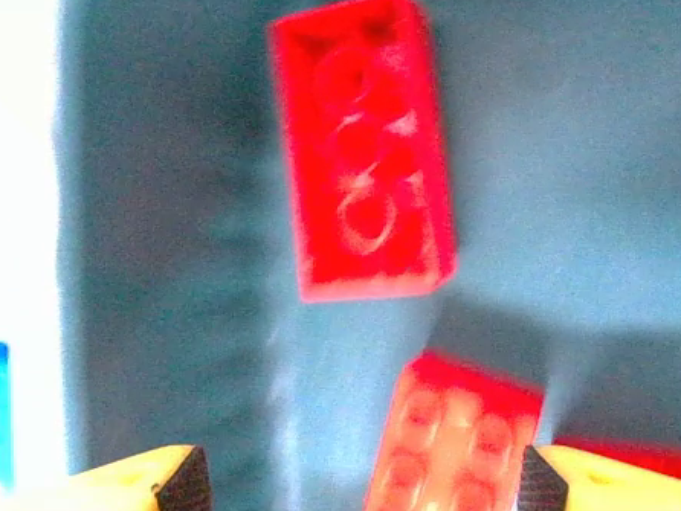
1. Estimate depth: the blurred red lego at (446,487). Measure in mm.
134 mm.
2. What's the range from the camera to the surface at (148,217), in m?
0.130 m.
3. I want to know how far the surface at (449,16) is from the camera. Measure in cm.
14.4 cm.
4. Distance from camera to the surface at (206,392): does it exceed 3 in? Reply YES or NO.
YES.
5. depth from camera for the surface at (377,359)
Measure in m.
0.161 m.
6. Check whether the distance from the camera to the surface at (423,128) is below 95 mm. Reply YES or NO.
NO.
